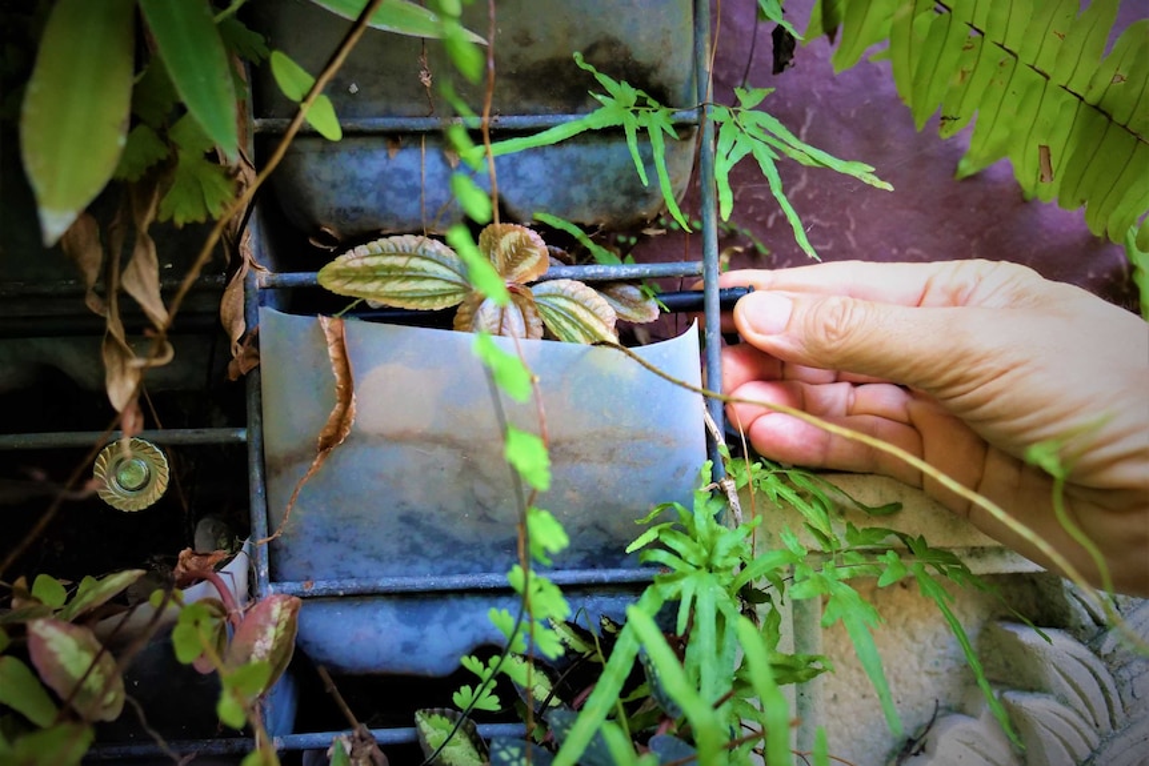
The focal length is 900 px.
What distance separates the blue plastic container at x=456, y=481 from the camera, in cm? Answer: 27.5 cm
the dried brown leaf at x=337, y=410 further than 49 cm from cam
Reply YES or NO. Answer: NO
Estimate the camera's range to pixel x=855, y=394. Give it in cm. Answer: 34.3 cm
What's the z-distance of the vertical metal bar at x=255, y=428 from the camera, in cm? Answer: 27.4 cm
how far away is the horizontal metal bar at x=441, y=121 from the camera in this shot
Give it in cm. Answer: 27.4 cm
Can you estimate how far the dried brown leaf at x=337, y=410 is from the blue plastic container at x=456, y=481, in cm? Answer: 4.2 cm
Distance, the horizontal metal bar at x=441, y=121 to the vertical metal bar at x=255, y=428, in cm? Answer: 11.0 cm
